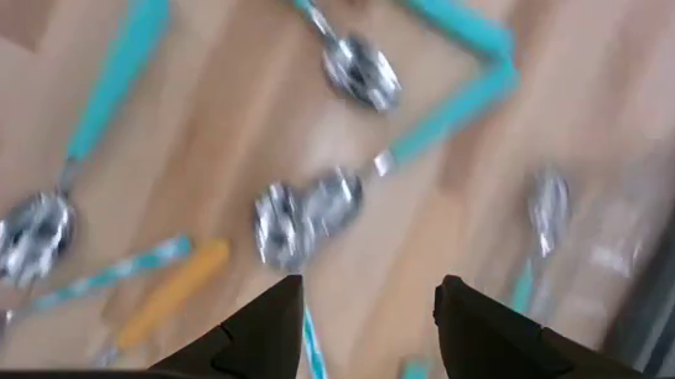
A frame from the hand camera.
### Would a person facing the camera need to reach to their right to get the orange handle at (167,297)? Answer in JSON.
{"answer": "yes"}

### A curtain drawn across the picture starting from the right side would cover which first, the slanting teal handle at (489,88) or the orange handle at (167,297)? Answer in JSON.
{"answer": "the slanting teal handle"}

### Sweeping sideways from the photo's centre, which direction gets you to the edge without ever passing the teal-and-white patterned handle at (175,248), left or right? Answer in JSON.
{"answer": "right"}

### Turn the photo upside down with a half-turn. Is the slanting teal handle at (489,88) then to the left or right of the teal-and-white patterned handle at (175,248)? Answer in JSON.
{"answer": "left"}

